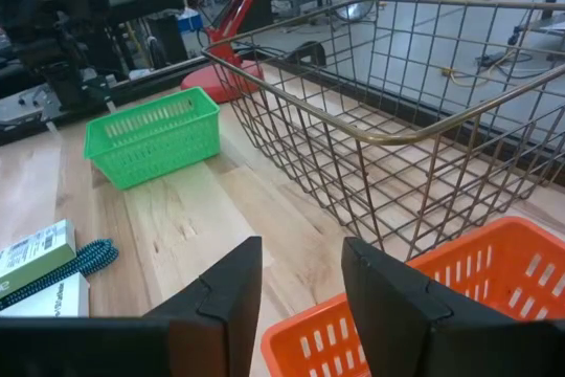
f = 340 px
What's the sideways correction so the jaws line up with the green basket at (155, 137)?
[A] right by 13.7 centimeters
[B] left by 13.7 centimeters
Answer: [B] left by 13.7 centimeters
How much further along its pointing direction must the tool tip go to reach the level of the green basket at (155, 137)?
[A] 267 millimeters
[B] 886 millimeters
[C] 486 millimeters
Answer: [A] 267 millimeters
